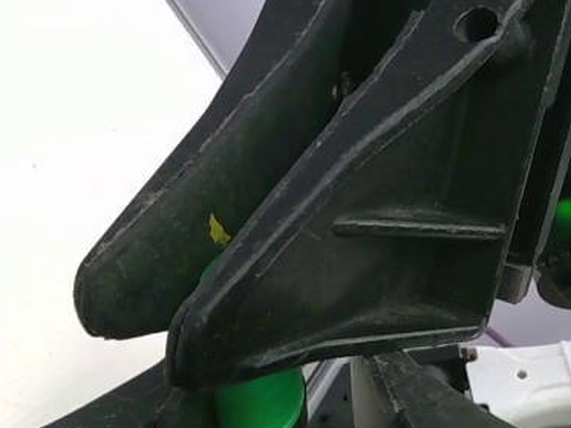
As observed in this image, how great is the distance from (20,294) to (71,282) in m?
0.037

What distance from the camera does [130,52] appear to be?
57.6 centimetres

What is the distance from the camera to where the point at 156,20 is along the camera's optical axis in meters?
0.633

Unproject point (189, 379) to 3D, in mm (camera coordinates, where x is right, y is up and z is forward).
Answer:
(-15, -26, 91)

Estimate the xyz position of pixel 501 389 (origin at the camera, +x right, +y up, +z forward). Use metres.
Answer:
(0.149, -0.121, 0.397)

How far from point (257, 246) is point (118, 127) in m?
0.447

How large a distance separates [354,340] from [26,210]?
1.164ft

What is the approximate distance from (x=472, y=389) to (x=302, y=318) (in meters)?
0.344

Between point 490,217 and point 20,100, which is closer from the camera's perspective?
point 490,217

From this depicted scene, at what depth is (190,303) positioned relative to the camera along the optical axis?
0.092 metres

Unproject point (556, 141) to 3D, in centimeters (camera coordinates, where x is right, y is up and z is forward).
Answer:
(5.9, 1.6, 12.8)

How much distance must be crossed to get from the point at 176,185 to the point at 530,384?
36.5 centimetres

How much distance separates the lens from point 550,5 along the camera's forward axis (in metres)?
0.111

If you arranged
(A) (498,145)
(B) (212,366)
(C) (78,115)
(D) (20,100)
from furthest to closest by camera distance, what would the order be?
(C) (78,115), (D) (20,100), (A) (498,145), (B) (212,366)

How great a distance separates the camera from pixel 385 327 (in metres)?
0.111

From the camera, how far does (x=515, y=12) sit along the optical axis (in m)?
0.100

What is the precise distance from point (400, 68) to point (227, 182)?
36 millimetres

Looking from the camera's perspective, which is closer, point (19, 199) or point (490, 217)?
point (490, 217)

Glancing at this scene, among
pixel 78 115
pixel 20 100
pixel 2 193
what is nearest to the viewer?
pixel 2 193

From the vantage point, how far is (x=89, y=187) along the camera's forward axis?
0.459 m

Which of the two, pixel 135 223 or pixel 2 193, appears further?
pixel 2 193

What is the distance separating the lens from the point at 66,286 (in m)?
0.401

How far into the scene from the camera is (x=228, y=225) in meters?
0.110
